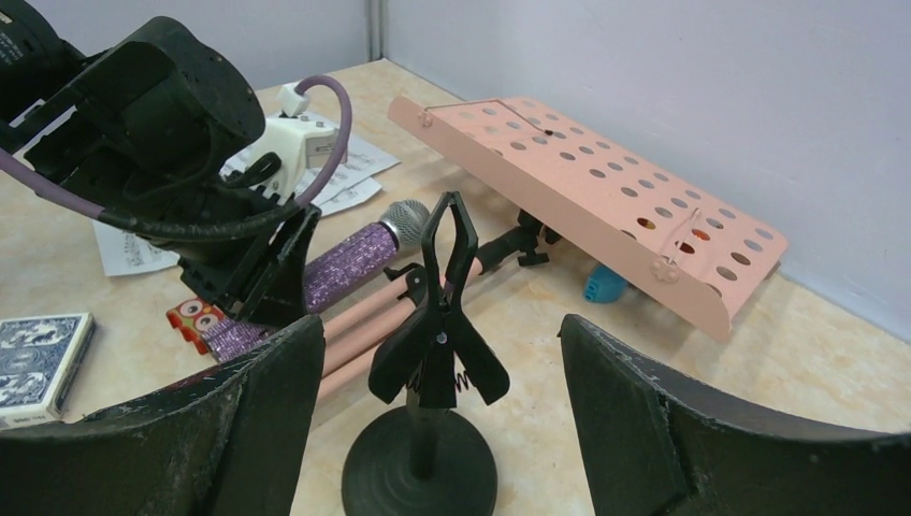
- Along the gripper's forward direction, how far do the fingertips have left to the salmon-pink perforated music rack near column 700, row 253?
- Approx. 213 millimetres.
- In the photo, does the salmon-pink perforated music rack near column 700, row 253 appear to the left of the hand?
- No.
